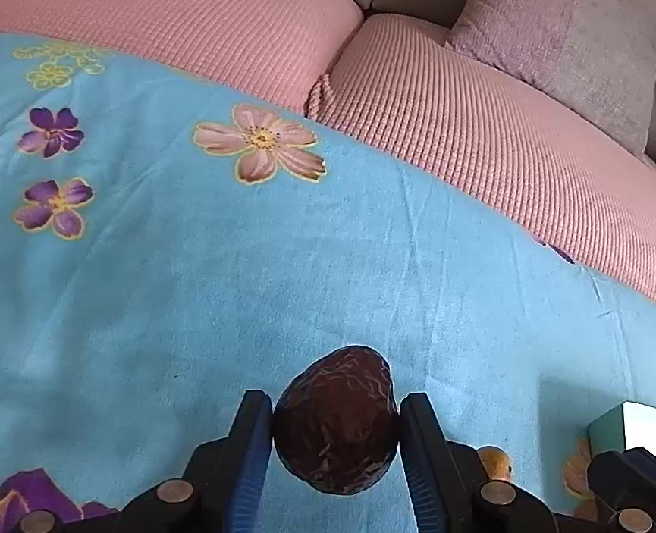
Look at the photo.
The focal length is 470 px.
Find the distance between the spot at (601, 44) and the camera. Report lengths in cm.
60.3 cm
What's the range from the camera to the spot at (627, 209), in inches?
19.1 in
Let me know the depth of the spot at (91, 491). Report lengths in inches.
5.4 in
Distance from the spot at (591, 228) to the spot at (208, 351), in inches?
16.1 in
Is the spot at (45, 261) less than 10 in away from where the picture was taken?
yes
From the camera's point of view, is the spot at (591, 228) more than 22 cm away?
yes
